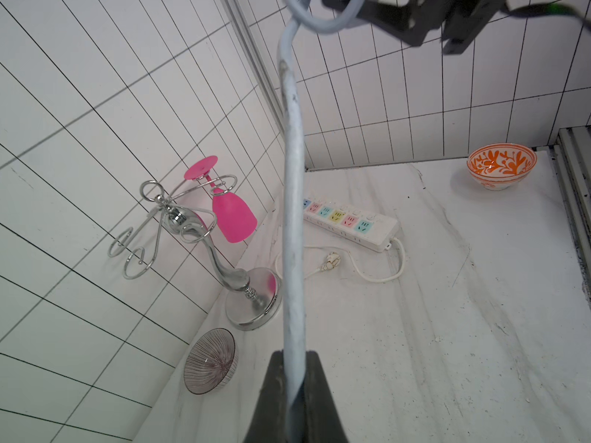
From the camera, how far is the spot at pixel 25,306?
36.7 cm.
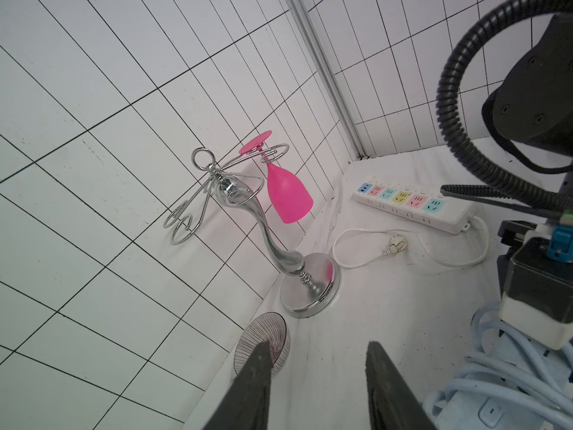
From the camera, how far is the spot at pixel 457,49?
10.9 cm.
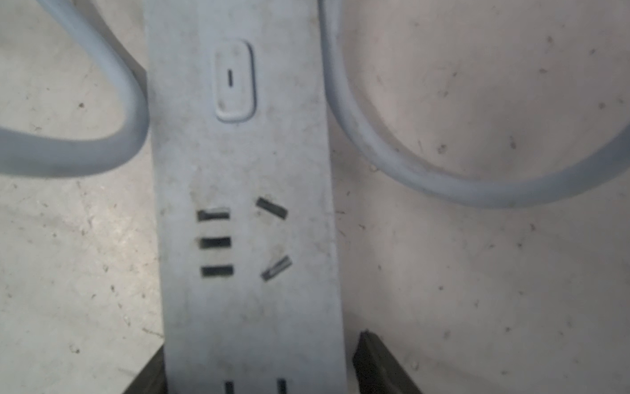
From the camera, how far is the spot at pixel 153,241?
9.4 cm.
